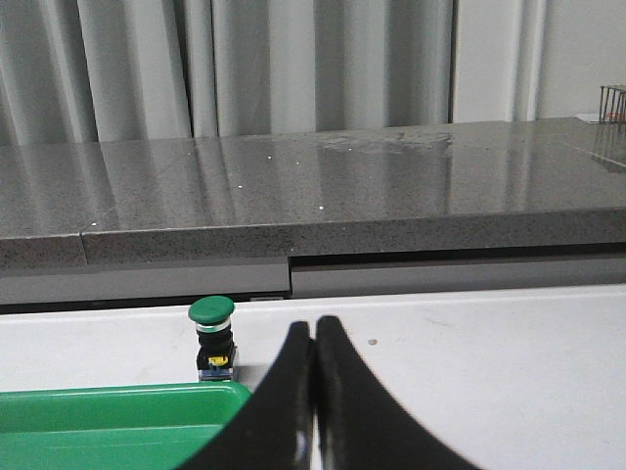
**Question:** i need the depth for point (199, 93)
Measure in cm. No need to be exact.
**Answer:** 108 cm

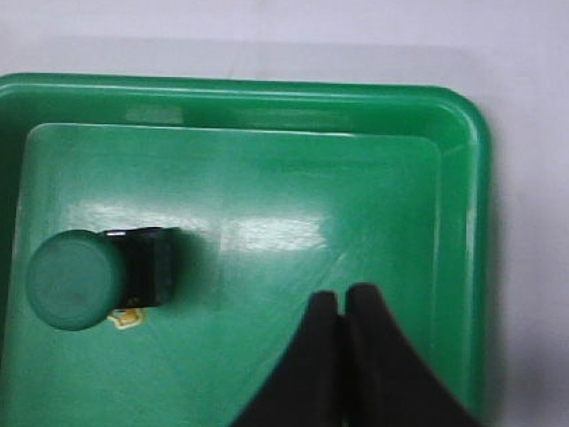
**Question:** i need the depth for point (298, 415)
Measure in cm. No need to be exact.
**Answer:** 8 cm

